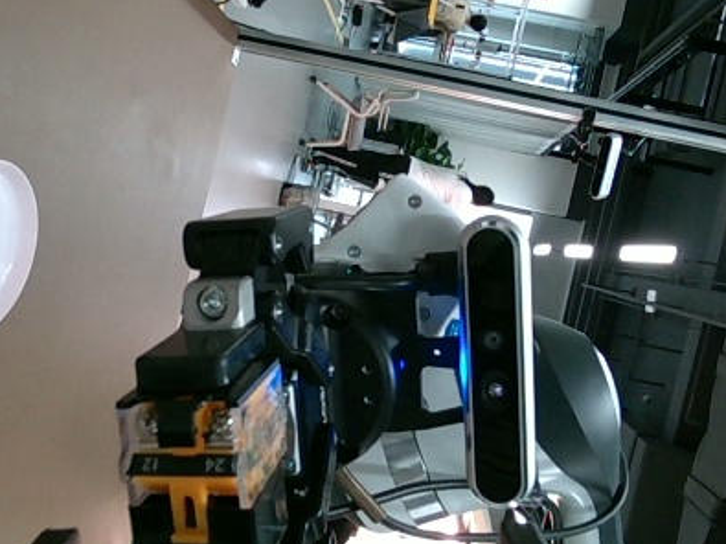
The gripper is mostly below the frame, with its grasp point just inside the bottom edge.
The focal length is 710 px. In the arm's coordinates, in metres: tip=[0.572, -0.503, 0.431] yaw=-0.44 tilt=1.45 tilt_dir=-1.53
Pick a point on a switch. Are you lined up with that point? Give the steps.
Switch: at (208, 454)
Going straight down, the gripper lands: left of the image
Gap right in the image ≈ 0.018 m
Gap up in the image ≈ -0.040 m
Image right, in the arm's axes = (cos(yaw), sin(yaw)) = (cos(-0.44), sin(-0.44)) = (0.905, -0.426)
Image up, in the arm's axes = (-sin(yaw), cos(yaw)) = (0.426, 0.905)
Move = gap right × image right + gap up × image up = 0.018 × (0.905, -0.426) + (-0.040) × (0.426, 0.905) = (-0.001, -0.044) m
Goal = tip + move = (0.572, -0.503) + (-0.001, -0.044) = (0.571, -0.547) m
Length of the move = √((-0.001)² + (-0.044)²) = 0.044 m
Lined up (within 0.02 m)? 0.044 ≥ 0.02, so no
